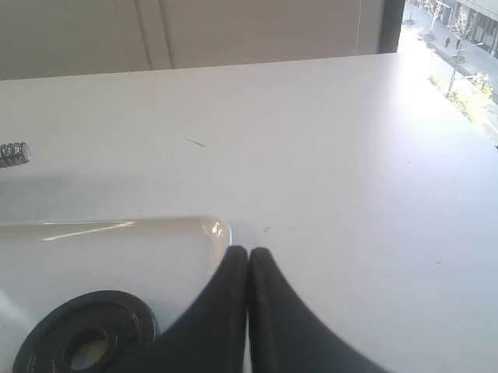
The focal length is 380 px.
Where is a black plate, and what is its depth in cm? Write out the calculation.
Location: (82, 336)
Opposite edges: (31, 331), (156, 331)
Apparent size = 156 - 31 = 125 px
Real size ~ 8.6 cm
Depth = focal length * real size / apparent size = 380 * 8.6 / 125 = 26.1 cm
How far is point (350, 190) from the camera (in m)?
0.393
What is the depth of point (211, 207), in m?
0.392
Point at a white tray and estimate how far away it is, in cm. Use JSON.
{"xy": [117, 233], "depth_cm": 37.3}
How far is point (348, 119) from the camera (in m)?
0.513
